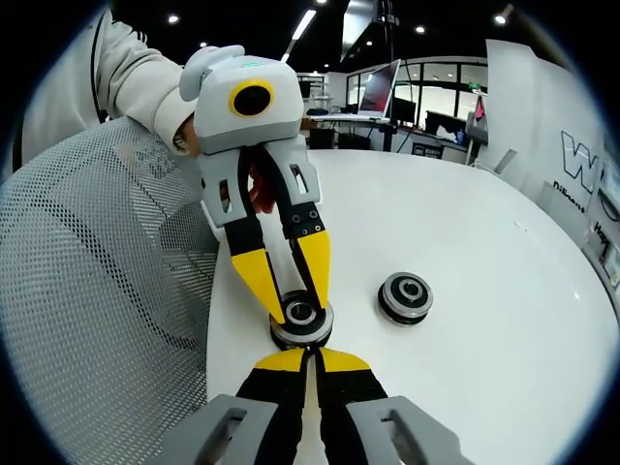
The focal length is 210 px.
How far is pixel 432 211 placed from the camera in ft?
0.86

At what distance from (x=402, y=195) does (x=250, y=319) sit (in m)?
0.28

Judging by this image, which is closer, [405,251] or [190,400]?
[190,400]

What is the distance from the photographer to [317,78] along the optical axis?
3.34 meters

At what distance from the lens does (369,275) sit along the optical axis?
0.17 metres

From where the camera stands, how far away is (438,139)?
5.148 feet

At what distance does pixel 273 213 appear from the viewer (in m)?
0.25

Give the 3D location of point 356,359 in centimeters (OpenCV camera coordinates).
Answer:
(2.2, 5.6, 9.0)

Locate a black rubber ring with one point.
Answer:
(279, 342)

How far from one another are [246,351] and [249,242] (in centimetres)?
7.4

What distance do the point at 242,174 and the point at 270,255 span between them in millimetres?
85

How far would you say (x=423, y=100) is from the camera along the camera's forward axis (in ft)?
8.16

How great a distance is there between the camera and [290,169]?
0.13 meters

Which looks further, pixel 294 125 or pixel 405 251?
pixel 405 251

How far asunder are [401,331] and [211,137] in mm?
183

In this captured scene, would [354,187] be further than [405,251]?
Yes

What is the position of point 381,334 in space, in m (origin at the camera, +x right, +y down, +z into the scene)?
(0.048, 0.062, 0.131)

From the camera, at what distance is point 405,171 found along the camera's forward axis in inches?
15.51
